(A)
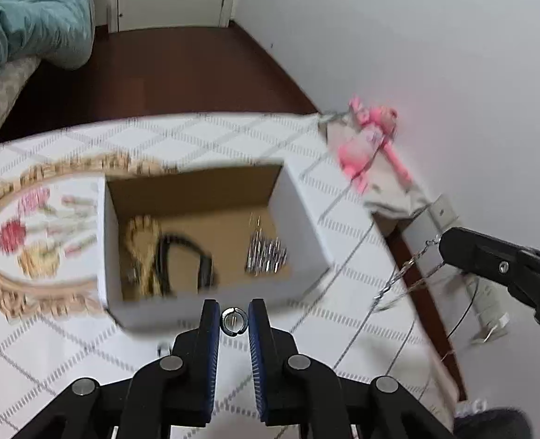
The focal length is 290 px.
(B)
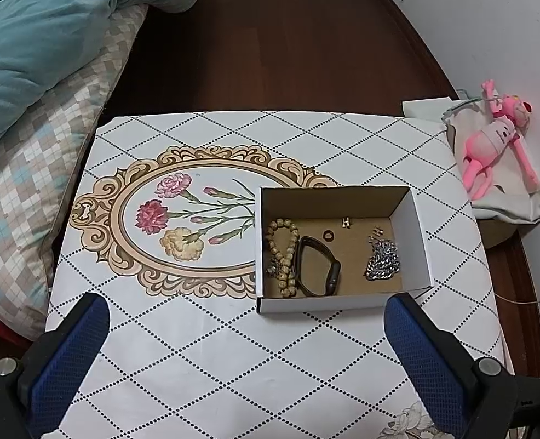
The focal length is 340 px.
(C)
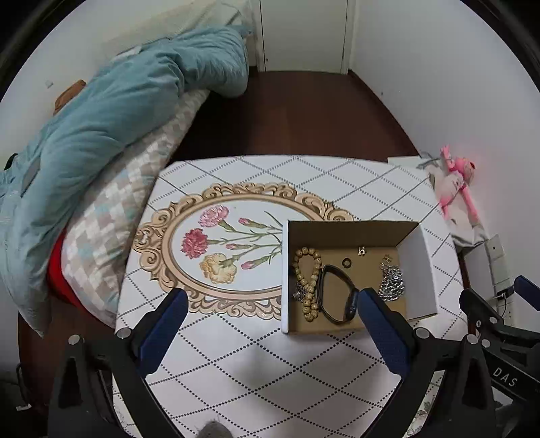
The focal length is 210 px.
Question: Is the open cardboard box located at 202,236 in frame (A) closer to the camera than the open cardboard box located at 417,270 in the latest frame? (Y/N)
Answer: N

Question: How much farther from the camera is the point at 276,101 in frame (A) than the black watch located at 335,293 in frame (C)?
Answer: 42.1 in

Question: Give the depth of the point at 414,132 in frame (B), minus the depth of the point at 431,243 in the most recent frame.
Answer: 8.7 in

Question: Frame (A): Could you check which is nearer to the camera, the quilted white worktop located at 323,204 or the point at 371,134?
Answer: the quilted white worktop located at 323,204

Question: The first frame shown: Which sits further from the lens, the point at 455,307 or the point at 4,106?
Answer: the point at 455,307

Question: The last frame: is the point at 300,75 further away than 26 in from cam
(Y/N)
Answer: Y

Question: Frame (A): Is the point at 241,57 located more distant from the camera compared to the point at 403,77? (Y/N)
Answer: Y

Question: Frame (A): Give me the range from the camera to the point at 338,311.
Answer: 11.1 in

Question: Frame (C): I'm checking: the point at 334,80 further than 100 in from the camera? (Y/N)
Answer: N

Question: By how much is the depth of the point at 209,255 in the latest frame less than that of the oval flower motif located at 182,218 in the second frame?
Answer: 4.9 in

